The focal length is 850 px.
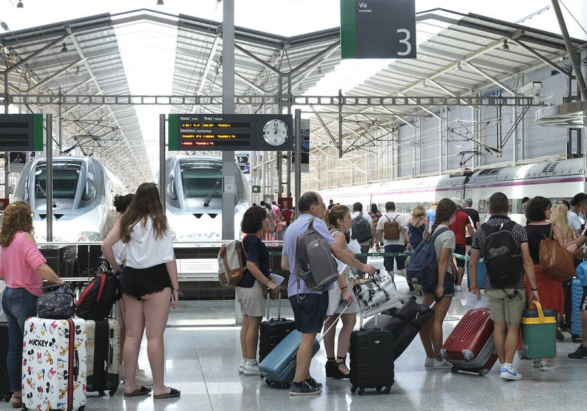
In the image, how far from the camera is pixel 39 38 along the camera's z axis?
22.2m

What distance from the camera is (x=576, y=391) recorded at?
6.86m

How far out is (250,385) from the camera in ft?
23.2

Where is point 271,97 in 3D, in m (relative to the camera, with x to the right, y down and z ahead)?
(-0.68, -3.33, 26.09)

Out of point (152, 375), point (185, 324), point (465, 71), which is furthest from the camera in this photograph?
point (465, 71)

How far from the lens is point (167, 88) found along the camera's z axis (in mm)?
35774

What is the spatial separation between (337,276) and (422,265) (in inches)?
54.6

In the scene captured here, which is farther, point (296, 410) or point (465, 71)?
point (465, 71)

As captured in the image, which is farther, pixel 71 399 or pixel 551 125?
pixel 551 125

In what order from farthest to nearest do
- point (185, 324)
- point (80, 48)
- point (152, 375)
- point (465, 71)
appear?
1. point (465, 71)
2. point (80, 48)
3. point (185, 324)
4. point (152, 375)

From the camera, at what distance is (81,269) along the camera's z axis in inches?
356

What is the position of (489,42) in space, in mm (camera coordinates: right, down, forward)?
(5728, -4749, 24994)

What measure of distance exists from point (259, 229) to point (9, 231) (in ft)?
6.82

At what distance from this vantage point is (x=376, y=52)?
12769 millimetres

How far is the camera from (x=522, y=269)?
731 cm

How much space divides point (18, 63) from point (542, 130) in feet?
58.8

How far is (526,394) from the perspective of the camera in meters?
6.74

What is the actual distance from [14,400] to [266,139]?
6.34 metres

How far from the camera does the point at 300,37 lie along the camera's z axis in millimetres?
22040

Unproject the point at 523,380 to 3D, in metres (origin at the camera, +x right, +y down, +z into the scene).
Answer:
(1.95, 1.49, 7.32)

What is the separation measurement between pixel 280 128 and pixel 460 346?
5.18 m

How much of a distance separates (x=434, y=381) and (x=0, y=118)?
727 cm

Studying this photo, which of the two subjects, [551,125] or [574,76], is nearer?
[551,125]
